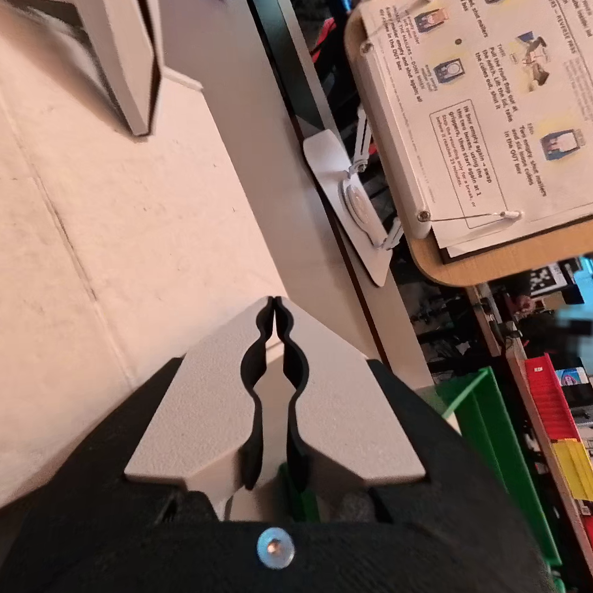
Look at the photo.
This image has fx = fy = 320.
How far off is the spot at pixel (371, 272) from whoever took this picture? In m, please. Approximately 0.466 metres.
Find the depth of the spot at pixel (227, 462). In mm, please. 64 millimetres, roughly.
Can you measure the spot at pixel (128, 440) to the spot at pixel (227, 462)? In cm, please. They're about 2.3 centimetres apart.
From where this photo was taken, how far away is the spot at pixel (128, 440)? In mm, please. Maybe 65 millimetres.
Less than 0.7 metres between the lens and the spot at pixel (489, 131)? Yes.
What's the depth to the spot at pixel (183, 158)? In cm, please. 15.5 centimetres or so.
